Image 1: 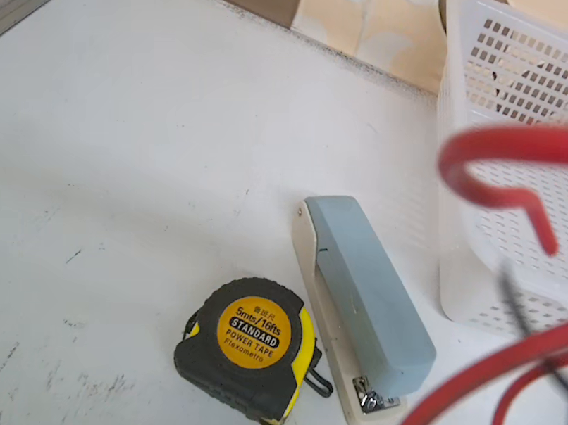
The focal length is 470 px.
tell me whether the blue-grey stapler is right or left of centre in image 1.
right
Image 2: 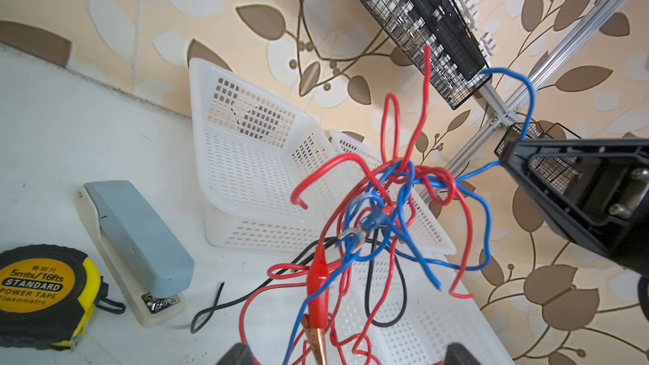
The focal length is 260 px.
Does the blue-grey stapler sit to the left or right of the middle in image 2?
left
